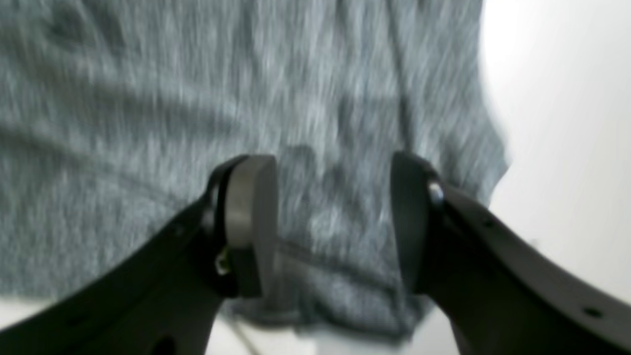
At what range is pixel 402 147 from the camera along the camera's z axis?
17.2 cm

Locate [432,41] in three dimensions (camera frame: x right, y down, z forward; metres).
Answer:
(0.060, -0.069, 0.171)

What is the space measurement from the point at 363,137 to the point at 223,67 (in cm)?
7.7

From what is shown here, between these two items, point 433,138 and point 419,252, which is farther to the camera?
point 433,138

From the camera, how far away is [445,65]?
17.1 centimetres

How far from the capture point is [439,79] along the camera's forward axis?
17.2cm

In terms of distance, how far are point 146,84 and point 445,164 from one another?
0.153 meters

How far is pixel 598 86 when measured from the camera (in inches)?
6.99

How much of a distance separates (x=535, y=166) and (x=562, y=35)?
0.235 feet

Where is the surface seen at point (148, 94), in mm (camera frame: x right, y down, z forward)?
(-79, -39, 166)

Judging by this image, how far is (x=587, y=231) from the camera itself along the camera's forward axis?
0.590ft

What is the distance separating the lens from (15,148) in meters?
0.164

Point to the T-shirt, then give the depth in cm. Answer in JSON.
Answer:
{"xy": [121, 117], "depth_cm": 16.6}

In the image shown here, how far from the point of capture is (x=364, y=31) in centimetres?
16.8

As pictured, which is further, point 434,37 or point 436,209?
point 434,37

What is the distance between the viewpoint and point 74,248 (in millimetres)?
170

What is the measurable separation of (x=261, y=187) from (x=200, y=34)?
108mm

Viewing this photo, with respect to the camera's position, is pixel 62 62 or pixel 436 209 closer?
pixel 436 209
